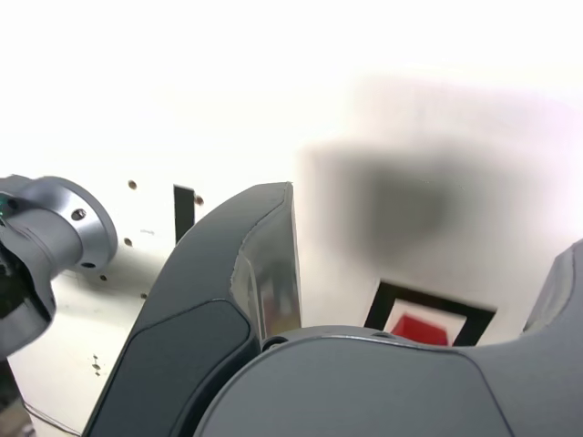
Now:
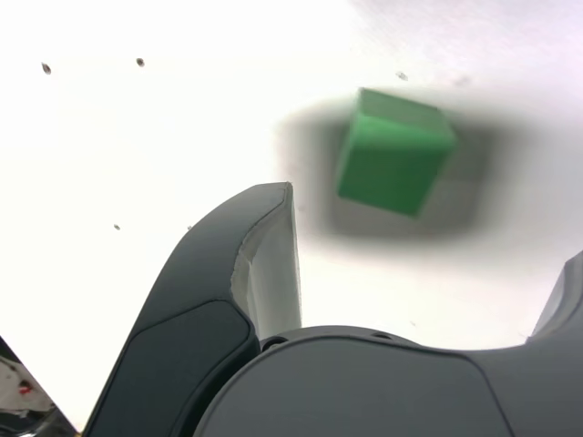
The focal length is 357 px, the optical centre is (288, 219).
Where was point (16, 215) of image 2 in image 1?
out of view
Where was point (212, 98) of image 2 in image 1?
out of view
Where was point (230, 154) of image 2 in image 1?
out of view
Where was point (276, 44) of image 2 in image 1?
out of view
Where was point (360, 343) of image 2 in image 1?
on the gripper
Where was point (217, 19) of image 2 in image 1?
out of view
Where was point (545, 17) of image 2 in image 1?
out of view
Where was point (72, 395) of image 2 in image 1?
out of view
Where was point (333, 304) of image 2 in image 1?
out of view
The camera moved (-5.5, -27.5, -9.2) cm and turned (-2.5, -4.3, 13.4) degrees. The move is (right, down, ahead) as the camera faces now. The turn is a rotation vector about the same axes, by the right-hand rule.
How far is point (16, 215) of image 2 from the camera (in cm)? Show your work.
Same point in image 1: out of view, so can't triangulate
Depth: about 26.6 cm
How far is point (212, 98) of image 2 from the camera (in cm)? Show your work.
Same point in image 1: out of view, so can't triangulate
Depth: about 18.8 cm
